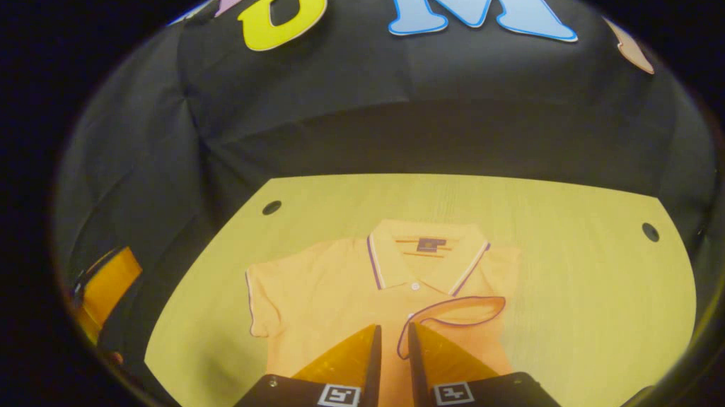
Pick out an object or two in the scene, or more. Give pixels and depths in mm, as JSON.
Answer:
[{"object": "desk", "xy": [576, 287], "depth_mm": 167}, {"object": "shirt", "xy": [335, 294], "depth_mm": 272}]

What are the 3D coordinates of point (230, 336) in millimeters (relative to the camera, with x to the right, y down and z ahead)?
(-203, 205, 234)

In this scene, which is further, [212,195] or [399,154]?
[212,195]

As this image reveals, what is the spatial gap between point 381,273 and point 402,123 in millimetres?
342

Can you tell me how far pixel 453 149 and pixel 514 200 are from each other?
0.566 feet

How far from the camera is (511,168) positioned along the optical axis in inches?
15.61

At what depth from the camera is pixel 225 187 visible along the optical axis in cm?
78.0

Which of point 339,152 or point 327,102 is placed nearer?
point 327,102

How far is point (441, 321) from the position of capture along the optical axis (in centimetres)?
18.9

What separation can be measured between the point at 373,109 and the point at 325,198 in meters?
0.244

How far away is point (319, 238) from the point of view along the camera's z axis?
1.243 ft

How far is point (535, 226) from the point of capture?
0.274m

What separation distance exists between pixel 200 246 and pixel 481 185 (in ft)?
3.500

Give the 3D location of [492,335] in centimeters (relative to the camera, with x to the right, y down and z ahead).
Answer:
(12.5, 14.6, 15.9)

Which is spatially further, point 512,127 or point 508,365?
point 512,127

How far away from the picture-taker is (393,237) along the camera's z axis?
13.50 inches

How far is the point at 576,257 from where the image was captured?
0.200 meters

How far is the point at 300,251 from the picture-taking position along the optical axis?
36.0cm
